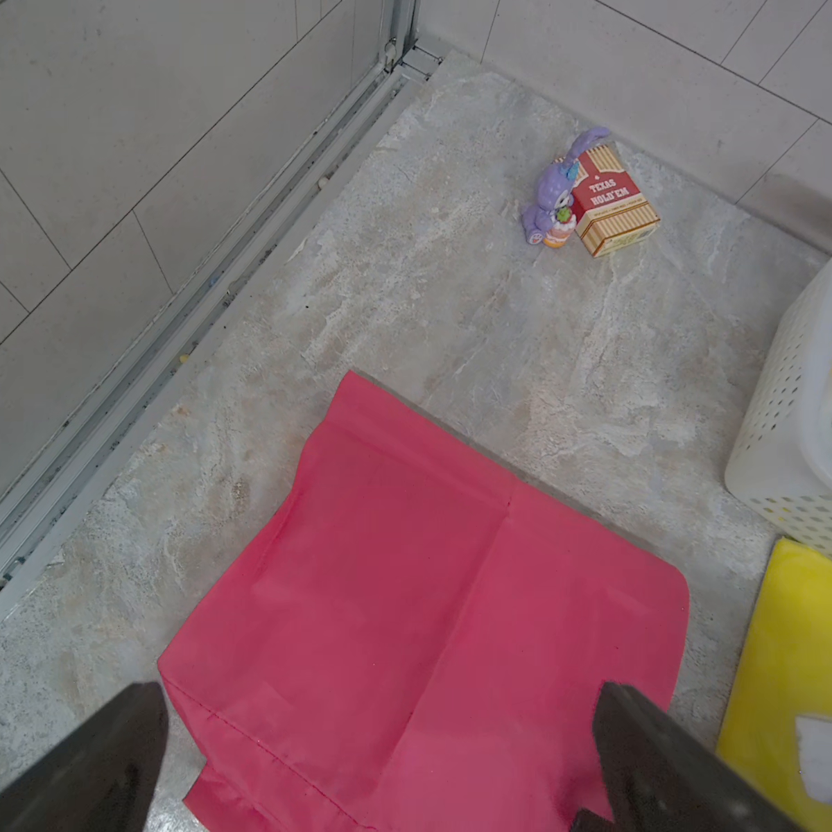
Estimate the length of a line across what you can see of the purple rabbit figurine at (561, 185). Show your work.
True size ≈ 10.1 cm
Endpoints: (540, 242), (580, 134)
Apparent size = √((580 − 540)² + (242 − 134)²) = 115 px
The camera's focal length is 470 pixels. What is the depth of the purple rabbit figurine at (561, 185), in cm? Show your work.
Depth = focal length × true size / apparent size = 470 × 10.1 / 115 = 41.3 cm
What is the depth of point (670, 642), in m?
0.300
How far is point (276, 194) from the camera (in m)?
0.408
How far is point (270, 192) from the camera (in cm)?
41.1
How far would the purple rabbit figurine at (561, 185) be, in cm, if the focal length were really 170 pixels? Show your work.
Depth = focal length × true size / apparent size = 170 × 10.1 / 115 = 14.9 cm
